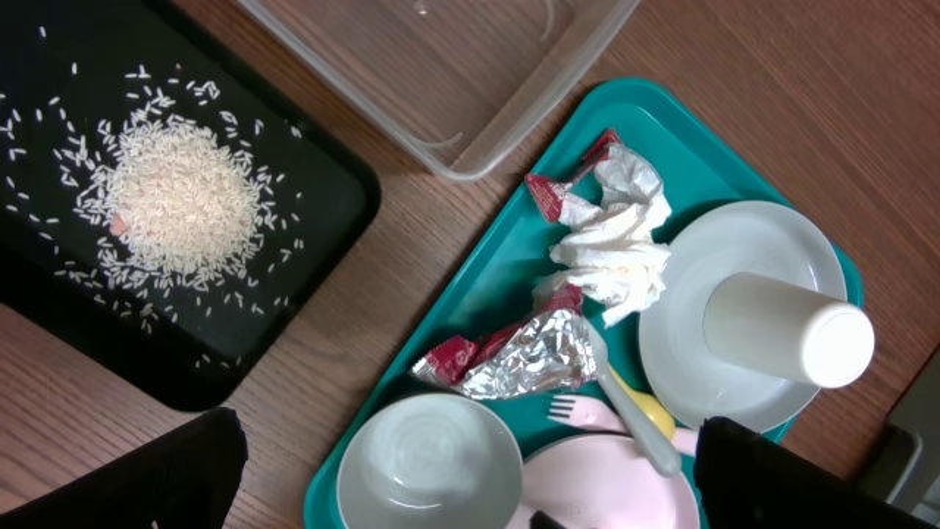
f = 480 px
<question>Were the photo reflected across its horizontal midline, where would the yellow spoon seen at (648, 403) end up, right or left?</question>
<answer>Right</answer>
<question>With pixel x increasing to the right, is the yellow spoon seen at (648, 403)'s x-coordinate minus the image centre's x negative or positive?</question>
<answer>Positive</answer>
